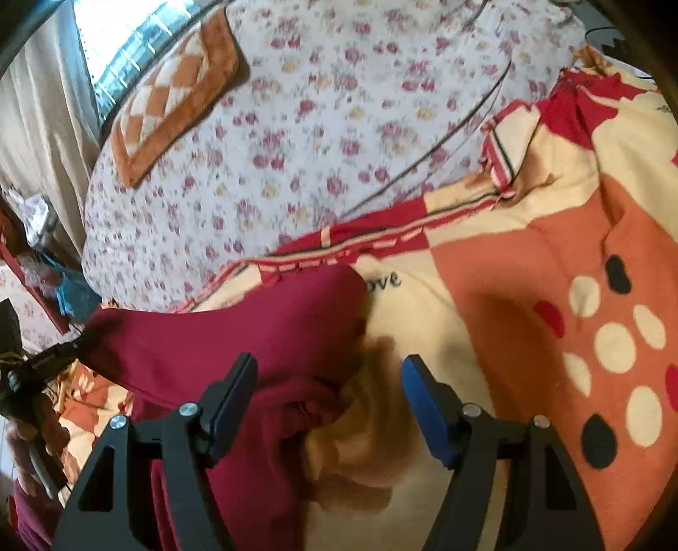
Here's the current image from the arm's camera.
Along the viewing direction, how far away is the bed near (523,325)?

The bed near (523,325) sits about 13.9 centimeters away.

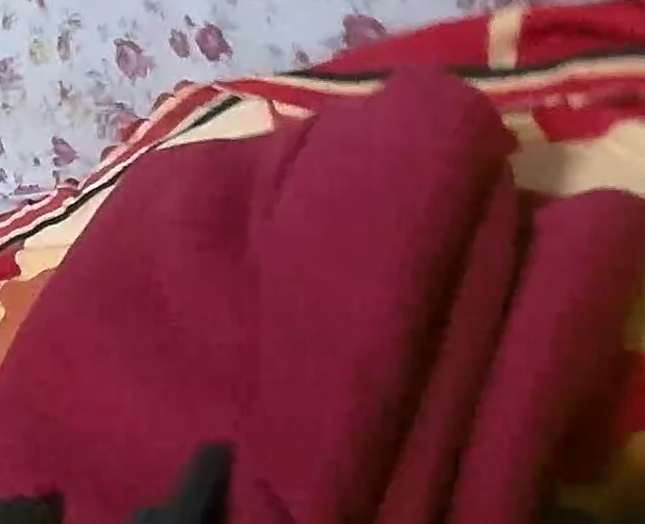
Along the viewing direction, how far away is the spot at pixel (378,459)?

The spot at pixel (378,459) sits about 11.2 centimeters away.

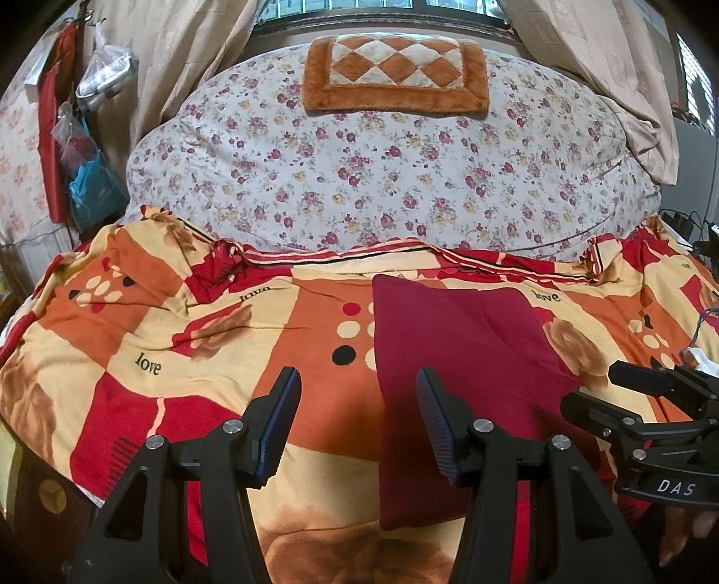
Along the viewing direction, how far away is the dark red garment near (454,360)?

The dark red garment near (454,360) sits about 22.0 centimeters away.

